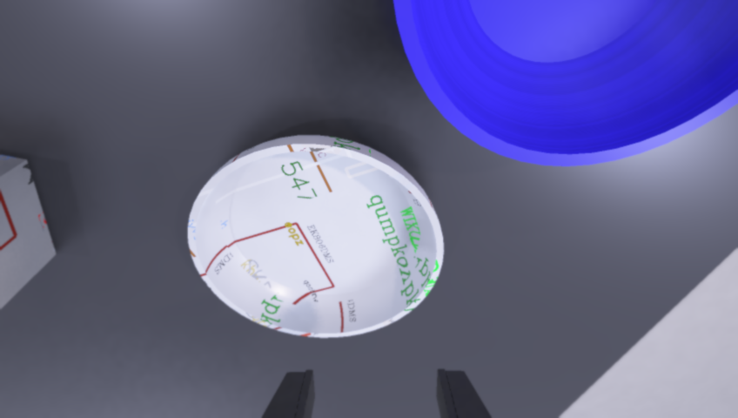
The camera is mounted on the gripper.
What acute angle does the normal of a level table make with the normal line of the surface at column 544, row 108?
52°
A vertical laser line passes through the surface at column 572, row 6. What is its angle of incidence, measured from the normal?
0°
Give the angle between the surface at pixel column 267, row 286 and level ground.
47°
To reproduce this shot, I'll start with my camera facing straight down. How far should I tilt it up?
35°
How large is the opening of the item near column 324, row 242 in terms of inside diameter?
4 in
